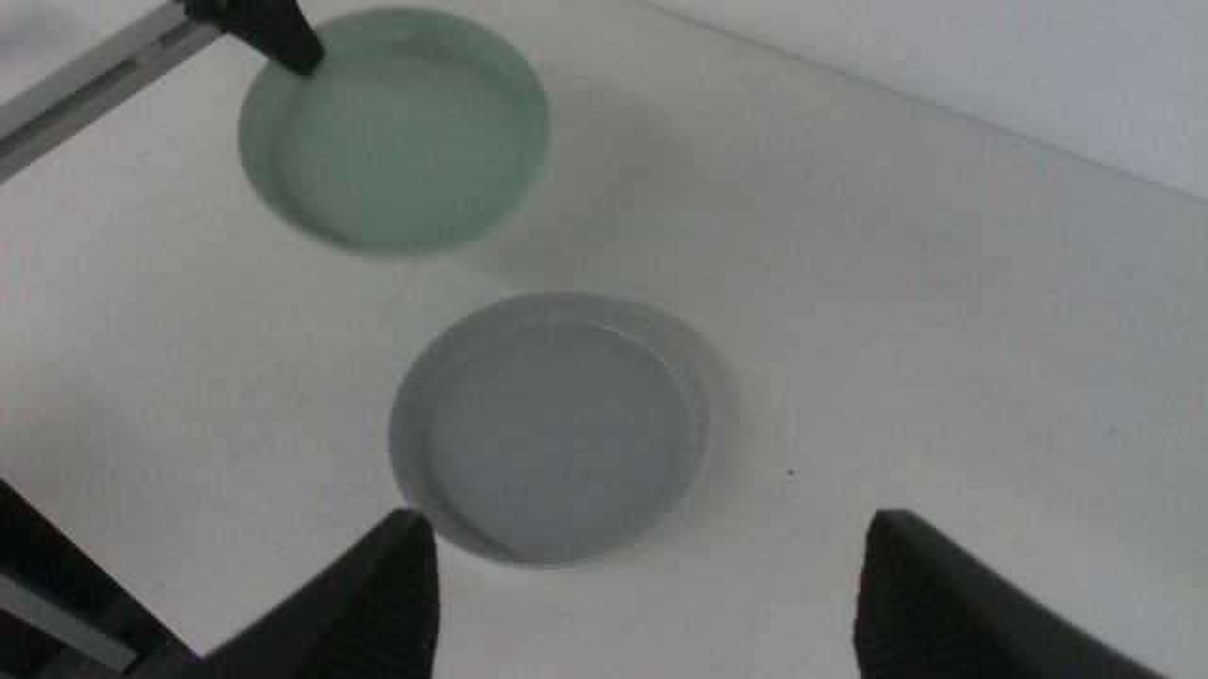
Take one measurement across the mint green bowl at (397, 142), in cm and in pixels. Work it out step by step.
Real size ≈ 18.5 cm
Opposite edges: (240, 130), (548, 130)
Apparent size = 548 − 240 = 308 px
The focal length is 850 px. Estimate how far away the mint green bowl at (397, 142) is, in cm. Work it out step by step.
Distance from the camera = focal length × real size ÷ apparent size = 850 × 18.5 ÷ 308 = 51.1 cm
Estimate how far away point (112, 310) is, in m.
0.590
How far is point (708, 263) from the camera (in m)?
0.573
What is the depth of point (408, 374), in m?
0.511
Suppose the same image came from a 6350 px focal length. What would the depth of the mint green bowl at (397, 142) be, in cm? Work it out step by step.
Distance from the camera = focal length × real size ÷ apparent size = 6350 × 18.5 ÷ 308 = 381.4 cm
